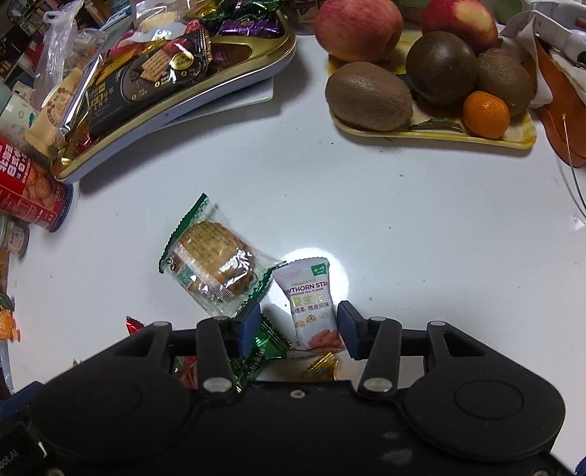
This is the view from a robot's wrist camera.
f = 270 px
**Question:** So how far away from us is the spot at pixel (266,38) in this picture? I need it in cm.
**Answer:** 18.2 centimetres.

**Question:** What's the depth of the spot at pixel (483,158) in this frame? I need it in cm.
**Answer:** That's 17.4 centimetres.

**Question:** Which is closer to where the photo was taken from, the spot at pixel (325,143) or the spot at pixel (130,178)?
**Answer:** Should be the spot at pixel (325,143).

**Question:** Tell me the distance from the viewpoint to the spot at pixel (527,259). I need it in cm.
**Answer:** Around 14.8 centimetres.

